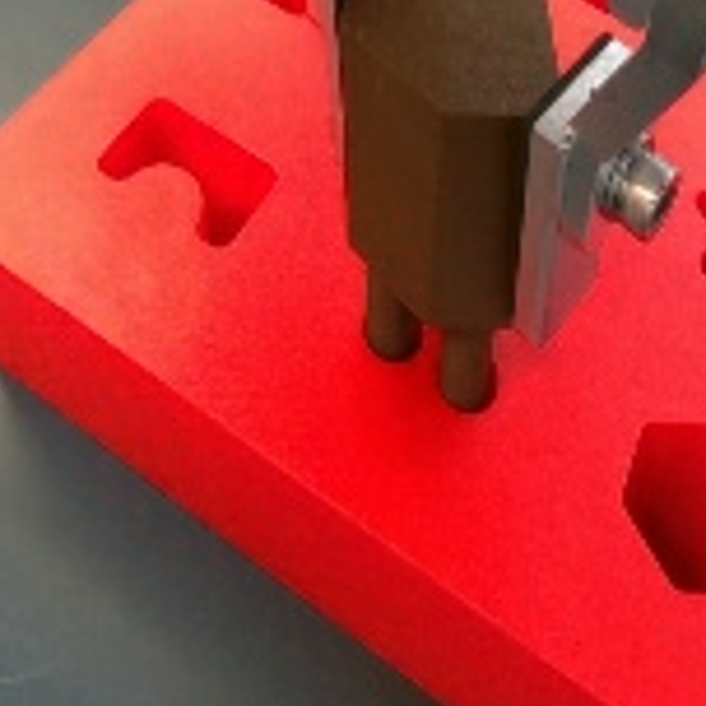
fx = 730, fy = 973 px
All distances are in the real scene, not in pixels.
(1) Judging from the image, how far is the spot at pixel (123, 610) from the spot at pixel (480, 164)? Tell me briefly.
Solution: Around 130 millimeters, point to point.
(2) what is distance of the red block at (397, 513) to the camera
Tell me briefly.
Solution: Looks like 155 millimeters.
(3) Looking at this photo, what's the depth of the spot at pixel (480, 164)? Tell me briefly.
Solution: It's 119 millimeters away.
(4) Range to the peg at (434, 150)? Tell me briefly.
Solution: Looks like 119 millimeters.
